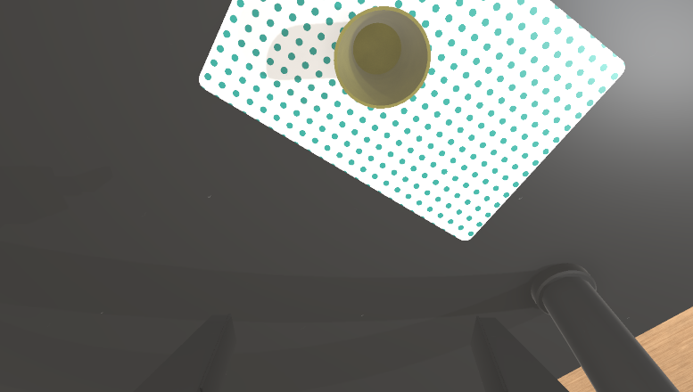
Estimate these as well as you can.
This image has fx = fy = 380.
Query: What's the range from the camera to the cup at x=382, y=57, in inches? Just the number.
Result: 17.6
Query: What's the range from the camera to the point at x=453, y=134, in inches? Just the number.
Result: 19.3
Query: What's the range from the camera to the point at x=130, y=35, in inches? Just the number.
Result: 17.7
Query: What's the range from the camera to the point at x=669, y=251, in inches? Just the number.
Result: 22.0
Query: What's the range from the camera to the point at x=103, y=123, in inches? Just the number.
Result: 19.6
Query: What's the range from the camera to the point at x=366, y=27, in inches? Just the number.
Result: 17.1
